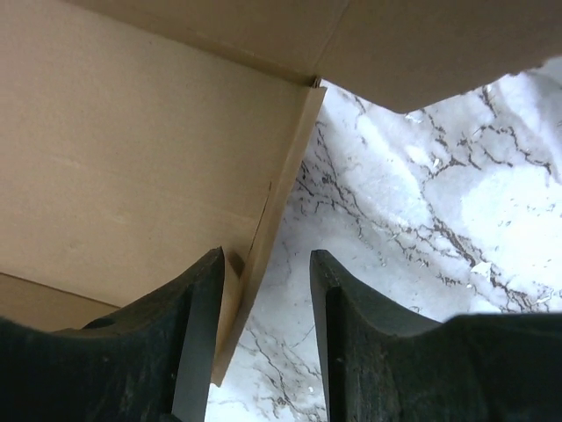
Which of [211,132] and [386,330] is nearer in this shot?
[386,330]

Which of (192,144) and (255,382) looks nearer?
(192,144)

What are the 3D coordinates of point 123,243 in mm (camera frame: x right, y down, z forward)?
(-74, 14, 161)

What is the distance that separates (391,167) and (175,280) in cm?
10.0

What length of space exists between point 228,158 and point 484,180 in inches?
4.40

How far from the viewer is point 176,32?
135mm

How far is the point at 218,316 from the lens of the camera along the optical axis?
130mm

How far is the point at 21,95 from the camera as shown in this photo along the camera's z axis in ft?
0.479

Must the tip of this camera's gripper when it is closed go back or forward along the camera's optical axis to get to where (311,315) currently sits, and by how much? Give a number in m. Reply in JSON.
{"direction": "forward", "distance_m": 0.023}

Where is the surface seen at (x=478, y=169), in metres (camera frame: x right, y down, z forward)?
(0.085, -0.019, 0.149)

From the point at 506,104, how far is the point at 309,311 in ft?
0.414

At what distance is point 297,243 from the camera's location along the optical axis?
0.162 m

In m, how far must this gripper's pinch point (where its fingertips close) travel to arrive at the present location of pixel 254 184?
0.031

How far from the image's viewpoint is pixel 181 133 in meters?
0.148

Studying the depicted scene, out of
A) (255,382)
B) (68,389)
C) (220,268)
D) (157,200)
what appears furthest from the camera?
(255,382)

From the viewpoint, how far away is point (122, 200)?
156 mm

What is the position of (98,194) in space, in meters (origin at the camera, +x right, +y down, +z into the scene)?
(-0.083, -0.008, 0.155)

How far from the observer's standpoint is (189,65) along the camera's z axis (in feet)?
0.461

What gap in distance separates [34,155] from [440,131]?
0.582ft

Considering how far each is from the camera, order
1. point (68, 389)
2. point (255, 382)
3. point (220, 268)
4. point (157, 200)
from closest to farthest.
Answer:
1. point (68, 389)
2. point (220, 268)
3. point (157, 200)
4. point (255, 382)

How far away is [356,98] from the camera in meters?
0.144

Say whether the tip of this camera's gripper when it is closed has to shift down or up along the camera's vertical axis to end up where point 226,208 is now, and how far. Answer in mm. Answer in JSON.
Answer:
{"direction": "up", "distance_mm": 20}

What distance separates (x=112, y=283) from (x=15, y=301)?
0.043 m

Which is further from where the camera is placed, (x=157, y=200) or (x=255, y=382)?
(x=255, y=382)

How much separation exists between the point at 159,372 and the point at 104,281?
116mm

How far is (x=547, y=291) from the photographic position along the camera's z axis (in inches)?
6.37

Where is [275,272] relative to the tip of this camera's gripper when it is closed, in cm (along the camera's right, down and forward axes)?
(0.3, 1.1, 1.8)
